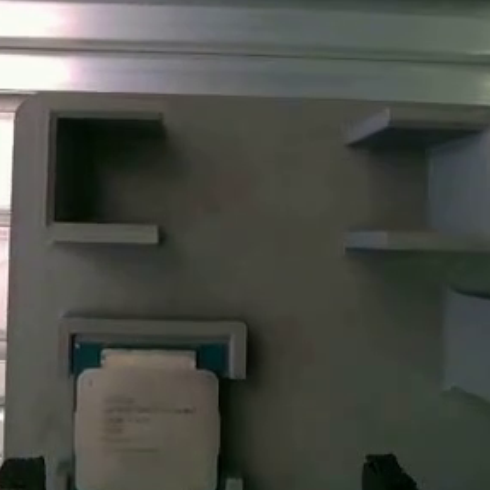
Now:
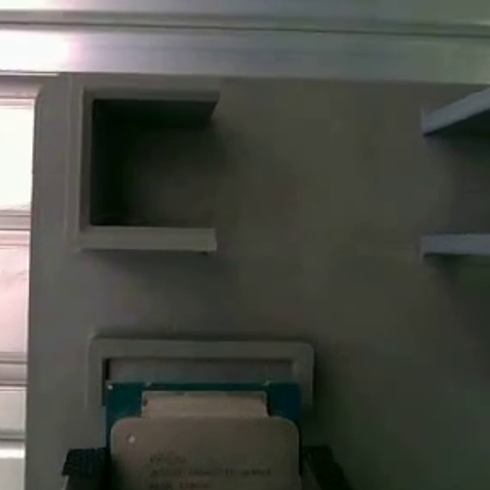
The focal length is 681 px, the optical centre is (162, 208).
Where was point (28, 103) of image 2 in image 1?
[10, 116]
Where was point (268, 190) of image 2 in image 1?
[214, 192]
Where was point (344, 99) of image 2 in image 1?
[279, 115]
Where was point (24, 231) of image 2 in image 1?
[5, 227]
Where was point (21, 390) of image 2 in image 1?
[1, 363]
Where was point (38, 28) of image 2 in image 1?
[18, 52]
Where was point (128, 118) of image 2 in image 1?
[92, 132]
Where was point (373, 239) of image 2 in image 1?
[303, 235]
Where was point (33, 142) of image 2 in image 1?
[13, 151]
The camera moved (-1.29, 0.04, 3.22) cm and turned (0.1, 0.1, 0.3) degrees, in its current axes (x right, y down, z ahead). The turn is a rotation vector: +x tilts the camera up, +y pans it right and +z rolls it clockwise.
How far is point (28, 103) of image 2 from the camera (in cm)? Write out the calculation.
In image 1: (10, 116)
Lens distortion: small
Without the rotation = (10, 116) rotated by (-0.1, -0.1, -0.3) degrees = (8, 118)
Shift in x = 8 - 28 = -20 px
Pixels from centre = 8 - 162 = -154 px
Depth = (focal length * move right - pixels from centre * move ahead) / shift = (681 * (-1.29) - (-154) * 3.22) / (-20) = (-878.49 - (-495.88)) / (-20) = -382.61 / (-20) = 19.1 cm
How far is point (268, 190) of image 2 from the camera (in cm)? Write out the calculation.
In image 1: (214, 192)
Lens distortion: small
Without the rotation = (214, 192) rotated by (-0.1, -0.1, -0.3) degrees = (213, 193)
Shift in x = 213 - 268 = -55 px
Pixels from centre = 213 - 162 = 51 px
Depth = (focal length * move right - pixels from centre * move ahead) / shift = (681 * (-1.29) - 51 * 3.22) / (-55) = (-878.49 - 164.22) / (-55) = -1042.71 / (-55) = 19.0 cm
